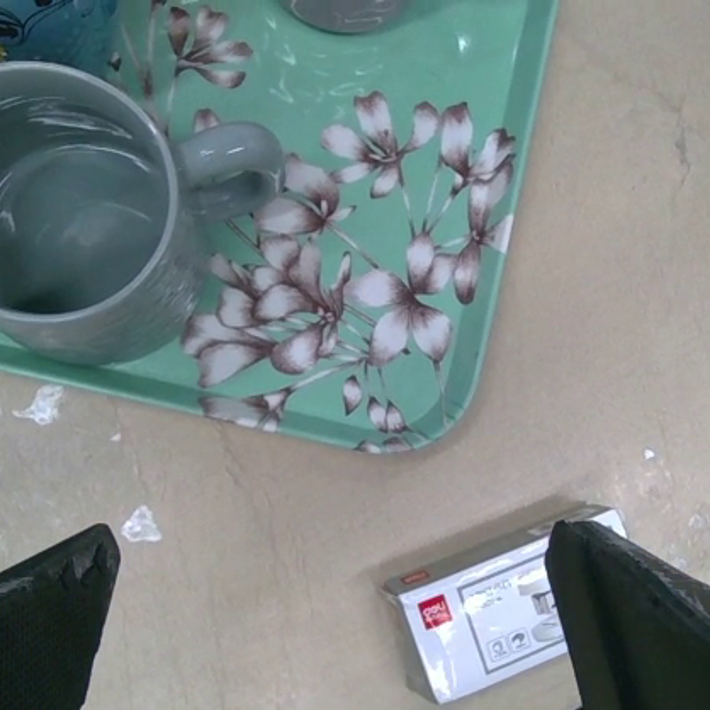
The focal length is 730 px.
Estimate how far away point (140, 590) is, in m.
0.33
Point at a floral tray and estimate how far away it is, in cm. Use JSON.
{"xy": [328, 352], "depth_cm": 34.4}
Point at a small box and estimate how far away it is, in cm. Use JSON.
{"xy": [473, 602], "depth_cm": 32.1}
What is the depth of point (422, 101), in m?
0.36
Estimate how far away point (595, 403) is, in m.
0.37
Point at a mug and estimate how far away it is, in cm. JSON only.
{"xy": [53, 199], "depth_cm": 31.8}
